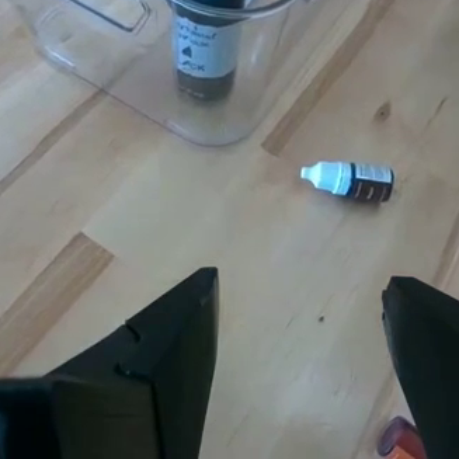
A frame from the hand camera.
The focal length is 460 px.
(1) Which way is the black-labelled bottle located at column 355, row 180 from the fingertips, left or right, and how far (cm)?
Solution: 3.7 centimetres right or so.
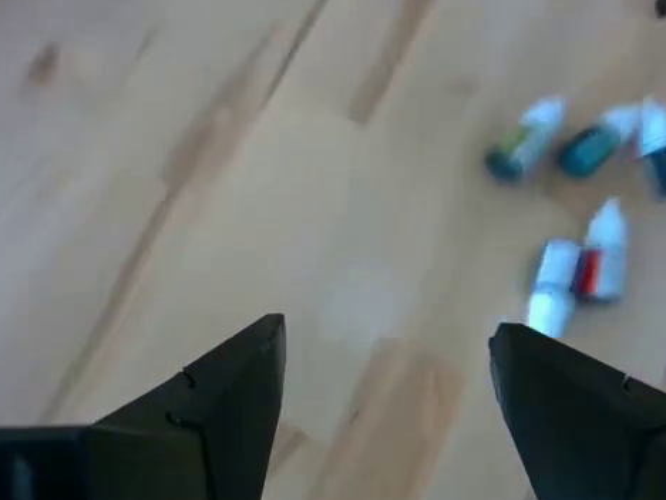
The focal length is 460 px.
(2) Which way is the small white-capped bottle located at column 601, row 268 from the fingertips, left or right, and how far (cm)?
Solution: 9.8 centimetres right or so.
